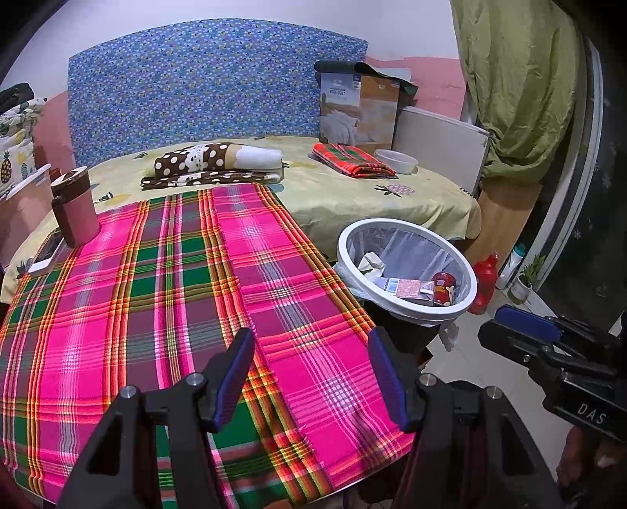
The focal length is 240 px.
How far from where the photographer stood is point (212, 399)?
0.222 feet

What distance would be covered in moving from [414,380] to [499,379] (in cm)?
102.5

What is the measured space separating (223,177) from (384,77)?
1004 millimetres

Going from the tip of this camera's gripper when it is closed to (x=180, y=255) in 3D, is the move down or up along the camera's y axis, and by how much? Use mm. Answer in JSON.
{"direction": "up", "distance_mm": 56}

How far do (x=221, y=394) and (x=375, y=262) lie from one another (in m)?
0.415

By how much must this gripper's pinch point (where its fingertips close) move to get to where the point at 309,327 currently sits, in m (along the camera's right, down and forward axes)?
(0.000, 0.024, 0.113)

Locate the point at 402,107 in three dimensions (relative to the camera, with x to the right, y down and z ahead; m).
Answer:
(0.561, -0.988, 1.149)

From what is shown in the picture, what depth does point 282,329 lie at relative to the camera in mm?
239

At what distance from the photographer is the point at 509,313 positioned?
0.446ft

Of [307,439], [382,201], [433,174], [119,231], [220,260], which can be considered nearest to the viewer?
[307,439]

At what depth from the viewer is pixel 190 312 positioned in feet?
0.785

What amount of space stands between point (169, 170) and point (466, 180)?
1270 mm

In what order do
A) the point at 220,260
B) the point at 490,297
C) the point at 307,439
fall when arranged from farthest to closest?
the point at 490,297
the point at 220,260
the point at 307,439

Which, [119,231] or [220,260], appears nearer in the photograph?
[220,260]

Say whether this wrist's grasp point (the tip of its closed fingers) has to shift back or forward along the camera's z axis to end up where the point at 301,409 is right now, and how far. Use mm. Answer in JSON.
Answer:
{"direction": "forward", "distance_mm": 43}

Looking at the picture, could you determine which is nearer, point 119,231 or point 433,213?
point 119,231

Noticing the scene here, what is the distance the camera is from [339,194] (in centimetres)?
72.8

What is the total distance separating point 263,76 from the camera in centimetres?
106.3

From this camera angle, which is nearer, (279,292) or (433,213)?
(279,292)

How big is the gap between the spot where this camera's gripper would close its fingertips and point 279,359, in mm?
95

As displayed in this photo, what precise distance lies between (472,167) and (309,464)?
4.099 feet

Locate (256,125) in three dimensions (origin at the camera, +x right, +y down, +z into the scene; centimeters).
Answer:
(-32.9, -88.1, 125.7)

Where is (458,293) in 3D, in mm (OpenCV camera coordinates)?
(250, 40, 353)

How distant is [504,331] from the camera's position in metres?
0.108

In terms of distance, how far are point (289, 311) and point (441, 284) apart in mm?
258

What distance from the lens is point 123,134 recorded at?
90.8 cm

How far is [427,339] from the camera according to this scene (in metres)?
0.328
